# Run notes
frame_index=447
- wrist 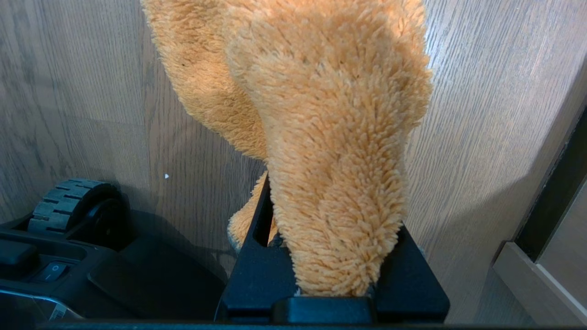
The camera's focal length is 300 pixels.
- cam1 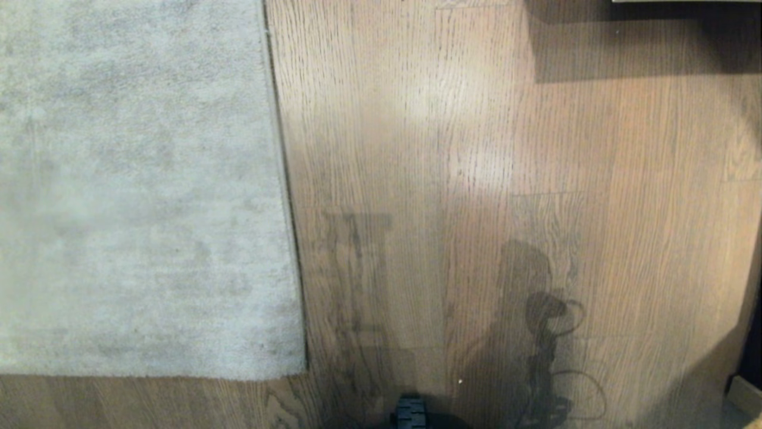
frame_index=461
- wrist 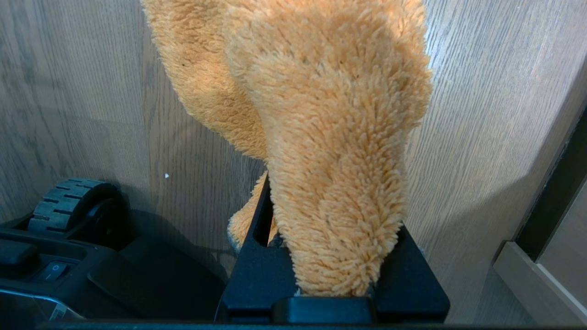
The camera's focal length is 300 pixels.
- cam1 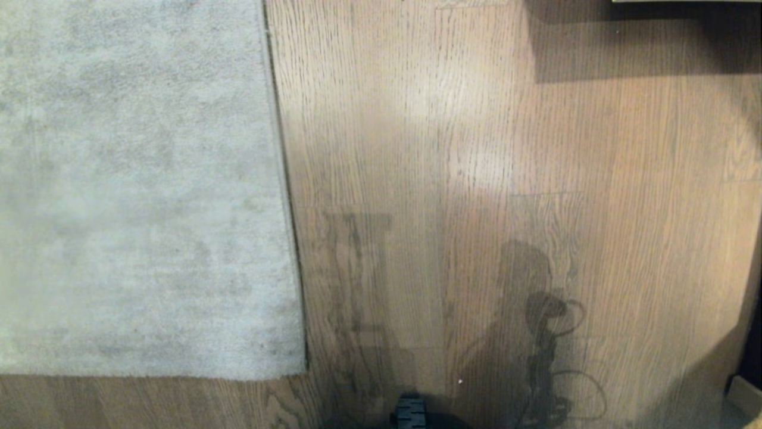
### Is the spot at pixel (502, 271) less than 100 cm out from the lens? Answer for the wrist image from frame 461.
yep

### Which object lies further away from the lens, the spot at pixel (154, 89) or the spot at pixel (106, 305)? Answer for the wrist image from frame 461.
The spot at pixel (154, 89).

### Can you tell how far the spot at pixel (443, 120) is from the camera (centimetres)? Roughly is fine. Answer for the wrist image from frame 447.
Approximately 44 cm.

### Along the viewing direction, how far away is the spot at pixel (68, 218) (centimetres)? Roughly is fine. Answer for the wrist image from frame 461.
I'd estimate 39 cm.

